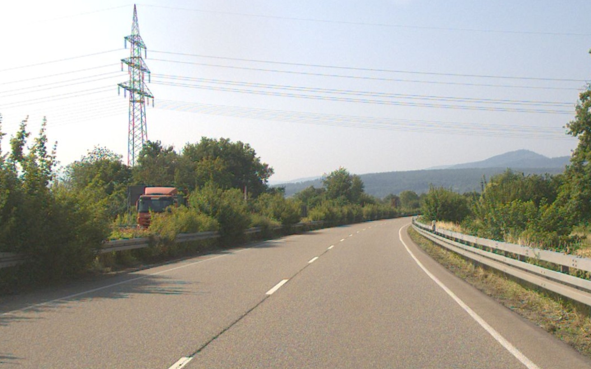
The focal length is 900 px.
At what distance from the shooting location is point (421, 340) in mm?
11341

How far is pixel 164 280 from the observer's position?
22737mm

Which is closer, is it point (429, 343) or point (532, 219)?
point (429, 343)

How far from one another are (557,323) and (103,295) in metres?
9.12

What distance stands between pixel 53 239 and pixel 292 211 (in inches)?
2099

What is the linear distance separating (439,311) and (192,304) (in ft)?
14.5

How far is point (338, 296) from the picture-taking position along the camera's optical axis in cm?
1772

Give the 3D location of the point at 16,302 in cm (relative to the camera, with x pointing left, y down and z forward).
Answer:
(508, 207, 1706)

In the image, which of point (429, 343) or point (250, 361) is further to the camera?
point (429, 343)

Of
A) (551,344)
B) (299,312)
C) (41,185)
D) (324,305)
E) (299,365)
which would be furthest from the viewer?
(41,185)

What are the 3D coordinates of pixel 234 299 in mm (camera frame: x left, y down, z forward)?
(1142, 2069, 17141)

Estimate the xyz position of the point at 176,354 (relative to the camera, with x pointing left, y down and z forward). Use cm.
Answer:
(134, 183, 1031)

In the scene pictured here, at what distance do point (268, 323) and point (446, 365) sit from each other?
4.32m

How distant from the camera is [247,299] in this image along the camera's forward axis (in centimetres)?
1712

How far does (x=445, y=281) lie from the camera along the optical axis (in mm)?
21716

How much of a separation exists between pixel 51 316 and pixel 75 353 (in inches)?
165

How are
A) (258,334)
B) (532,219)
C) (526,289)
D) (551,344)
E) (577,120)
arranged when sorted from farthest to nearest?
(577,120), (532,219), (526,289), (258,334), (551,344)

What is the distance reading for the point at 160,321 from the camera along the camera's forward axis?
45.1 feet

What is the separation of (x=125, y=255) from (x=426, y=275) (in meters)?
9.48

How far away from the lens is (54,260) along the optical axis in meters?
20.6

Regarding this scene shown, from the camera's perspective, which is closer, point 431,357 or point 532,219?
point 431,357

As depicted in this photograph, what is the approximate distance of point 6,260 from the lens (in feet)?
61.1

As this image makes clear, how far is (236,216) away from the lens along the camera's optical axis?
146ft
